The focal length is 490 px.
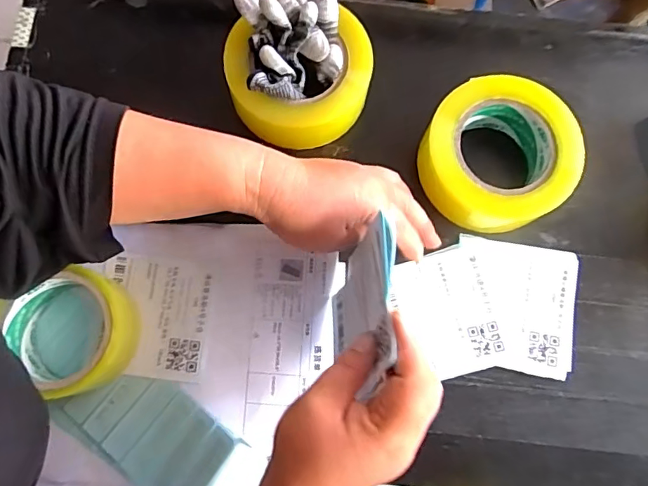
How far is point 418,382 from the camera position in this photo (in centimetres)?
27.5

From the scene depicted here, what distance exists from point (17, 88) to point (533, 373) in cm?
44.1

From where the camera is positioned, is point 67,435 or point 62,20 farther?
point 62,20

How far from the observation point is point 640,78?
0.481 m

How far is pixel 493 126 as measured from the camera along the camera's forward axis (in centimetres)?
45.9

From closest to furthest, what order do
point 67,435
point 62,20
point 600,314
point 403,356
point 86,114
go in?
point 403,356
point 86,114
point 67,435
point 600,314
point 62,20

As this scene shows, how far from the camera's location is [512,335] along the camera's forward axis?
1.370 ft

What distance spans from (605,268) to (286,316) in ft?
0.929

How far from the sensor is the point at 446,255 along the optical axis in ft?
1.414

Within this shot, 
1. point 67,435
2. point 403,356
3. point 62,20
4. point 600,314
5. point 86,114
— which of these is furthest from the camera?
point 62,20

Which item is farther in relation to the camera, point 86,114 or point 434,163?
point 434,163

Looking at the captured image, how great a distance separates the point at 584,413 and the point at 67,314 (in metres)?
0.442

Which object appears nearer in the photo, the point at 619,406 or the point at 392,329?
the point at 392,329

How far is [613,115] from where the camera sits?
47.5 cm

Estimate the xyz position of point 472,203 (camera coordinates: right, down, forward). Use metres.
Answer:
(0.123, -0.033, 0.407)

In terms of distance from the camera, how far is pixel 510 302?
0.423 meters

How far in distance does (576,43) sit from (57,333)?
0.549 m

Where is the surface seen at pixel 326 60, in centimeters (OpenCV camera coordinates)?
(0.2, -15.4, 41.1)

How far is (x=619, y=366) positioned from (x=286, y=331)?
0.285 m

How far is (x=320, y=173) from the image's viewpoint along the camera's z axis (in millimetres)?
358

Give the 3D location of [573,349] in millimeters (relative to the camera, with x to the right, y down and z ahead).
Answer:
(213, 91, 420)

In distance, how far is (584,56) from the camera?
0.479 metres

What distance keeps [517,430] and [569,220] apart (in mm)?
190
